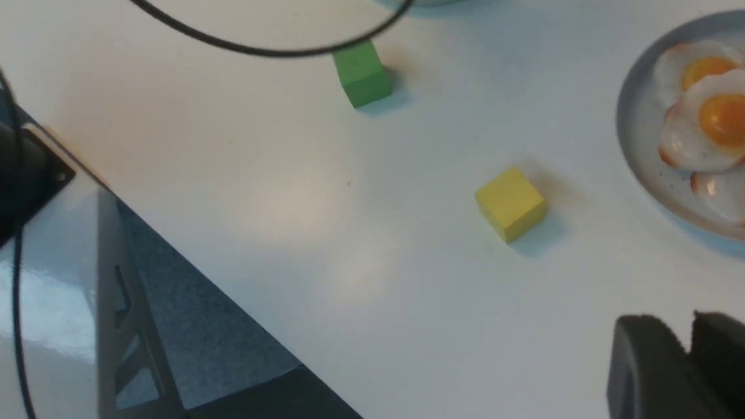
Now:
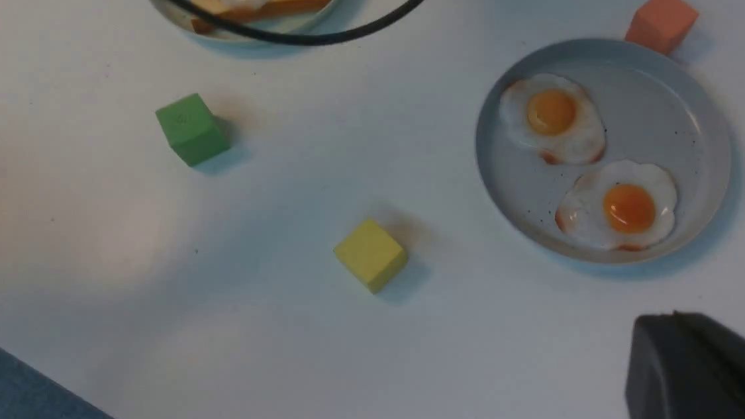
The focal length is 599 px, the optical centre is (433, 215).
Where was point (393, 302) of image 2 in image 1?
[526, 252]
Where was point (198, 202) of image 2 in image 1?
[358, 140]
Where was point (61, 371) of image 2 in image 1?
[229, 270]
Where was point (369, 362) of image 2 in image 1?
[496, 304]
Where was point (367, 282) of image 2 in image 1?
[504, 228]
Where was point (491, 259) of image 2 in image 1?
[631, 223]
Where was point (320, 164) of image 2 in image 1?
[472, 116]
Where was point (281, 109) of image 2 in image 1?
[442, 63]
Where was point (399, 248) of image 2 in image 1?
[539, 199]
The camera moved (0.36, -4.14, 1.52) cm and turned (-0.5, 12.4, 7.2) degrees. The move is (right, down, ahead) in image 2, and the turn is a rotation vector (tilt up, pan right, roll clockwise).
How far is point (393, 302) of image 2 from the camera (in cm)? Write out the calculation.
Same point in image 1: (526, 252)
Lens distortion: small
Without the rotation = (526, 252) rotated by (0.5, -12.4, -7.2) degrees = (399, 243)
Shift in y = 243 - 302 = -59 px
Pixels from centre = 243 - 215 = 28 px
Depth = (focal length * move down - pixels from centre * move ahead) / shift = (599 * (-4.14) - 28 * 1.52) / (-59) = (-2479.86 - 42.56) / (-59) = -2522.42 / (-59) = 42.8 cm
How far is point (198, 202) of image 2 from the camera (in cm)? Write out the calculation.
Same point in image 1: (358, 140)
Lens distortion: small
Without the rotation = (358, 140) rotated by (0.5, -12.4, -7.2) degrees = (211, 149)
Shift in y = 149 - 202 = -53 px
Pixels from centre = 149 - 215 = -66 px
Depth = (focal length * move down - pixels from centre * move ahead) / shift = (599 * (-4.14) - (-66) * 1.52) / (-53) = (-2479.86 - (-100.32)) / (-53) = -2379.54 / (-53) = 44.9 cm
